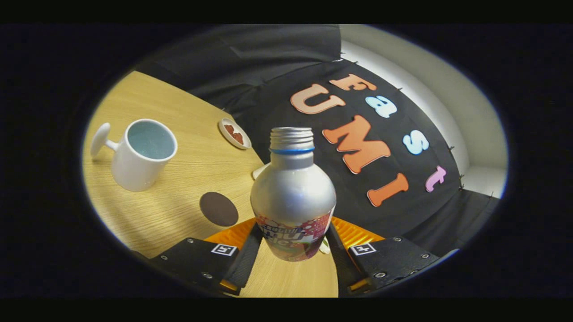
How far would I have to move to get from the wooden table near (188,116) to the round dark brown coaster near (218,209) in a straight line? 32.3 cm
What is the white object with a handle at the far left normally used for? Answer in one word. Drinking
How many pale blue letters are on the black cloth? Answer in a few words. Two letters
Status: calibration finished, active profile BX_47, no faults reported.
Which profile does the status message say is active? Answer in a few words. BX_47
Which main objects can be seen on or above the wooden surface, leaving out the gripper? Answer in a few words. A mug, a silver bottle and two round flat pieces
